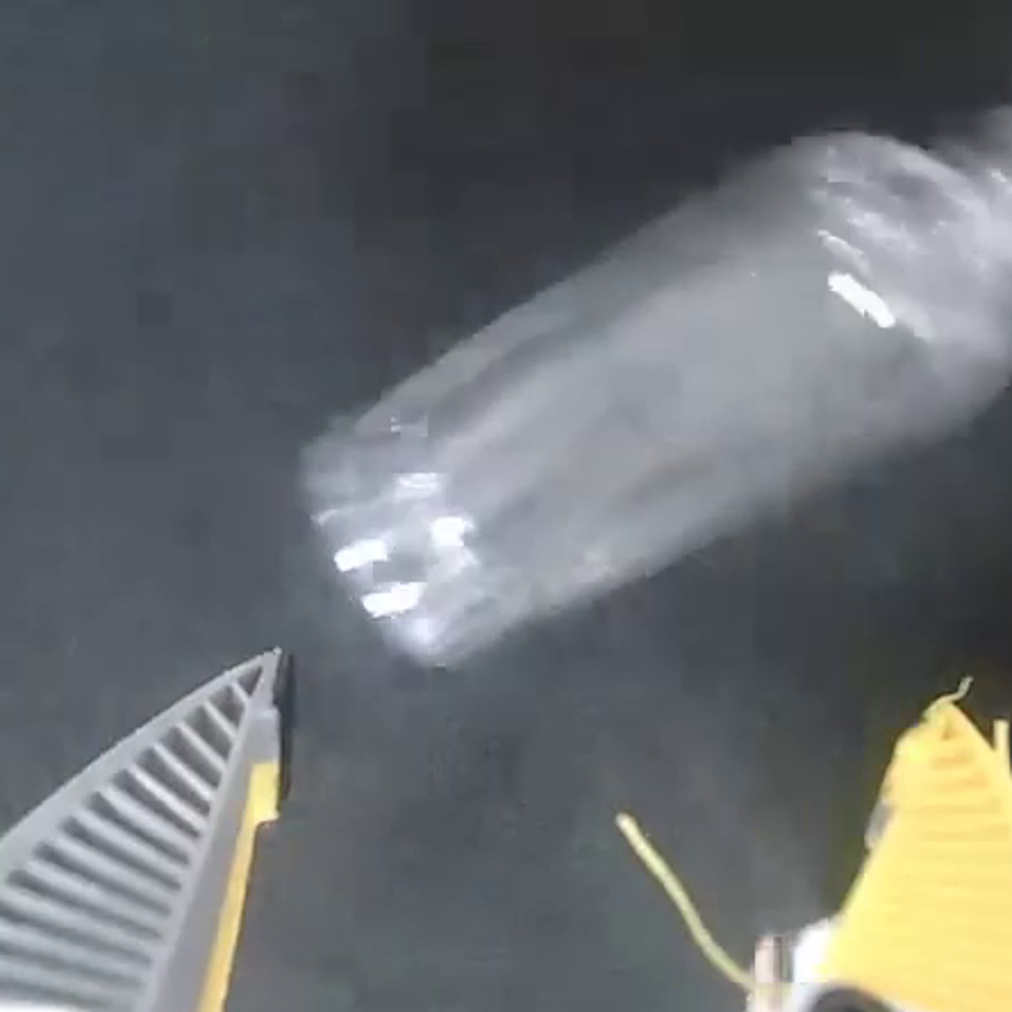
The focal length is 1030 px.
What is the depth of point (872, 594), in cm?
18.4
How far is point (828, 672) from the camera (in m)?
0.190
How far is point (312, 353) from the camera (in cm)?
18.1
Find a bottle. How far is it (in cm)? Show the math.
Position in the image: (819, 317)
Edge pixels: (662, 218), (795, 498)
Apparent span = sqrt((795 - 662)^2 + (498 - 218)^2) = 310 px
True span: about 5.3 cm
Distance = focal length * true span / apparent span = 1030 * 5.3 / 310 = 17.6 cm
